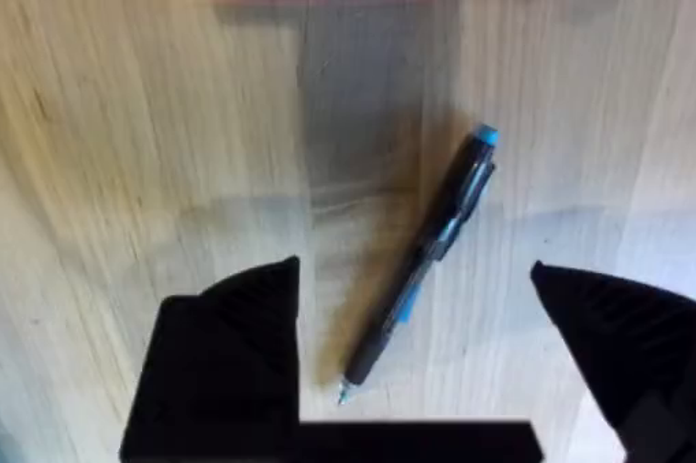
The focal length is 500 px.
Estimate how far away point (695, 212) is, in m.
0.220
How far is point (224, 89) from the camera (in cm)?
19.2
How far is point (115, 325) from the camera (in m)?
0.240
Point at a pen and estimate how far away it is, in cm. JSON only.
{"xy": [472, 168], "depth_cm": 20.0}
